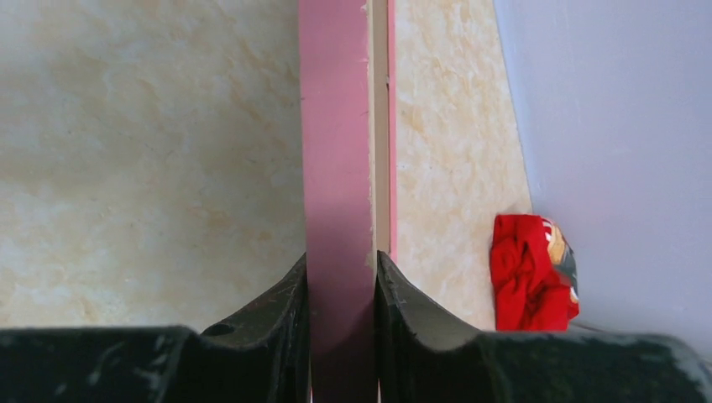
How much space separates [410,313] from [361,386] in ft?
0.132

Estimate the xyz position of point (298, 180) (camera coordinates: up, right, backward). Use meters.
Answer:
(0.023, -0.058, -0.366)

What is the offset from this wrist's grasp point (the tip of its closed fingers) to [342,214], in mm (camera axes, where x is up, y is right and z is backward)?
(17, 0, 45)

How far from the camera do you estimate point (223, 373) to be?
0.134 feet

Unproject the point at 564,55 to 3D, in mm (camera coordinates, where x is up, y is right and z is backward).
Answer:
(231, 325, -560)

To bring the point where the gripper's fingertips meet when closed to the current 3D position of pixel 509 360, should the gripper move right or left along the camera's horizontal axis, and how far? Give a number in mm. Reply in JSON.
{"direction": "right", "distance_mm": 17}

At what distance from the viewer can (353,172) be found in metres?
0.103

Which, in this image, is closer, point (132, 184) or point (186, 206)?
point (132, 184)

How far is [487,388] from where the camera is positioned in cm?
3.1

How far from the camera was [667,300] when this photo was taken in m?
0.636

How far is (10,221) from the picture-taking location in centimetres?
23.1

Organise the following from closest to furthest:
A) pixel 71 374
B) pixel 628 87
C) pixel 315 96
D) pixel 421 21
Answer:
pixel 71 374 → pixel 315 96 → pixel 421 21 → pixel 628 87

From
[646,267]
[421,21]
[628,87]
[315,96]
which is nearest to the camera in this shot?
[315,96]

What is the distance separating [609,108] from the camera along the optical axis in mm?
553

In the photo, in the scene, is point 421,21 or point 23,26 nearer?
point 23,26

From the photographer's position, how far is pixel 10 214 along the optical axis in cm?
23.1

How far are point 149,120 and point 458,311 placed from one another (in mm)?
487

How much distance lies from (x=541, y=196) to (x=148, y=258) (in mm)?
674

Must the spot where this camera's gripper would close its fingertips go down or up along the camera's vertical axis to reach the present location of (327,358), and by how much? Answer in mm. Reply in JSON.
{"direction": "down", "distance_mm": 25}

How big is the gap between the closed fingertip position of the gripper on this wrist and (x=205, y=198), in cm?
20.4

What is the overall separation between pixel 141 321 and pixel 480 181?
19.16 inches

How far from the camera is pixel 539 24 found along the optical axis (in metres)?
0.563

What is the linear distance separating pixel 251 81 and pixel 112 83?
0.109m

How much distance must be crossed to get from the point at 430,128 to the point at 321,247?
16.37 inches

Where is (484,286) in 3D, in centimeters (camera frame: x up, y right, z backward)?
(-13.8, 21.4, -60.6)

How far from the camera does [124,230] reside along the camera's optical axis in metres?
0.272

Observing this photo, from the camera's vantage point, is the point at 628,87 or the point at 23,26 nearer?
the point at 23,26
